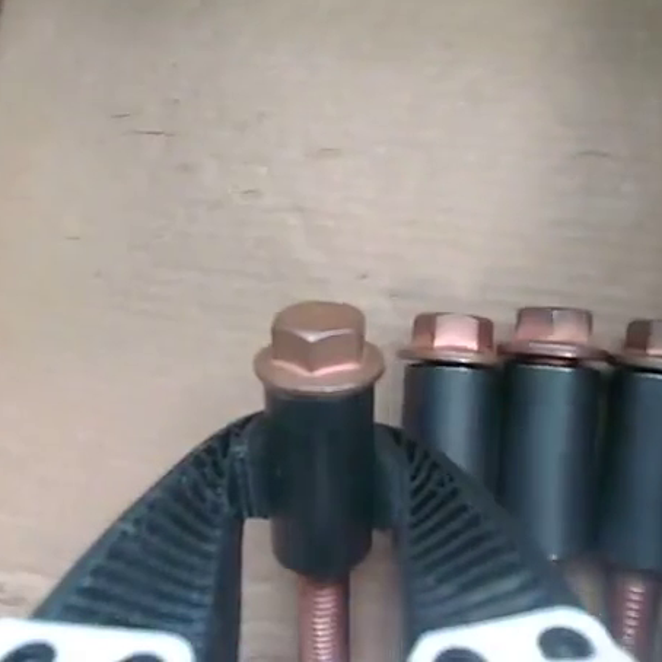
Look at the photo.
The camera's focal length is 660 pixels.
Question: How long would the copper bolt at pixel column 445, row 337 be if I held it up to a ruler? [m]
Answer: 0.016 metres

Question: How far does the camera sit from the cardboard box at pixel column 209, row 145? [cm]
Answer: 16.8 centimetres

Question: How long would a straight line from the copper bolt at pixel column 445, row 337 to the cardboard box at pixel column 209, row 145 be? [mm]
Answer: 81 millimetres

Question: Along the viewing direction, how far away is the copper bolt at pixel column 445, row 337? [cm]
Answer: 13.2 centimetres

